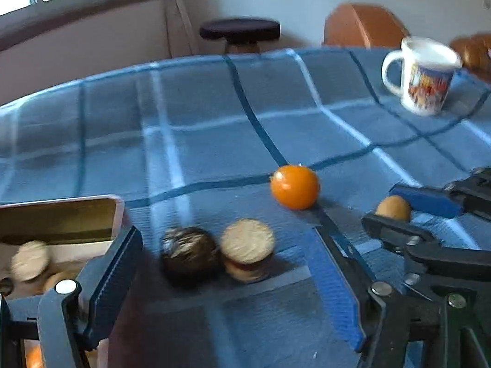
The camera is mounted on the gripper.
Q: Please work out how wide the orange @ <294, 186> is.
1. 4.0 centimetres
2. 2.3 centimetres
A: 1
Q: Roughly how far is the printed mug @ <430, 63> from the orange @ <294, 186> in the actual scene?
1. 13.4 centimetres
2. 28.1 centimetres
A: 2
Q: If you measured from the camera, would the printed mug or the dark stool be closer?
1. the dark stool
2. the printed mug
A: 2
